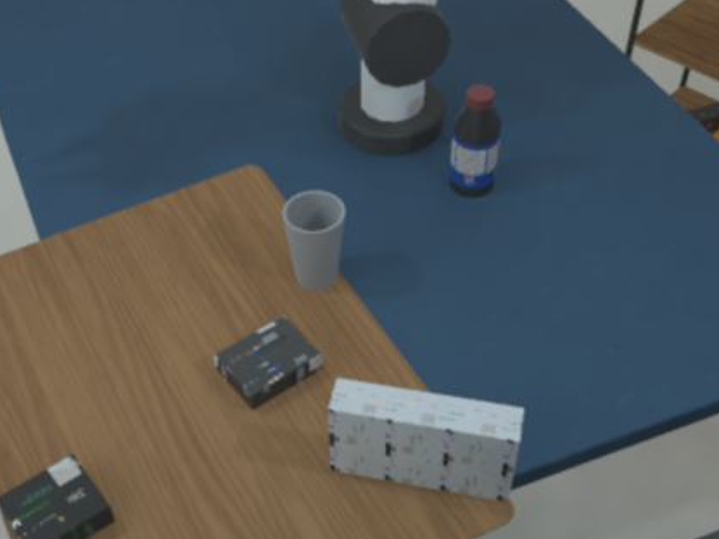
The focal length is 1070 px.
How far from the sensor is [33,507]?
37.92 inches

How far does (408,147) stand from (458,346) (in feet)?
1.027

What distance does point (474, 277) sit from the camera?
1210 mm

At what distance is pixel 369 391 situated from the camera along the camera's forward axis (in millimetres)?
972

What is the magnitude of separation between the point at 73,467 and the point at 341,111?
593 millimetres

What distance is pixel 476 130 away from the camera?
1.233 metres

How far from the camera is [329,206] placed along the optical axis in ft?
3.828

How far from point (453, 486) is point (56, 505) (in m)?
0.372

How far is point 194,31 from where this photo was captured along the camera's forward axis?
155.5cm

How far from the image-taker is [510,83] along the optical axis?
4.778ft

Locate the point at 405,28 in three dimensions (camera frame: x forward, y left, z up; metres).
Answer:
(1.236, -0.050, 0.271)

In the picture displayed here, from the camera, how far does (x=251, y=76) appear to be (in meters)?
1.477

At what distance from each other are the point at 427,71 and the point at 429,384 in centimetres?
39.5

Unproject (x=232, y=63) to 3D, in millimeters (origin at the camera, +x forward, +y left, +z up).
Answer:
(1500, 177, 288)

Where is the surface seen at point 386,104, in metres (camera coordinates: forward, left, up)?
(1.332, -0.032, 0.201)

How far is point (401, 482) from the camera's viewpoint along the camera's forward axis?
40.07 inches
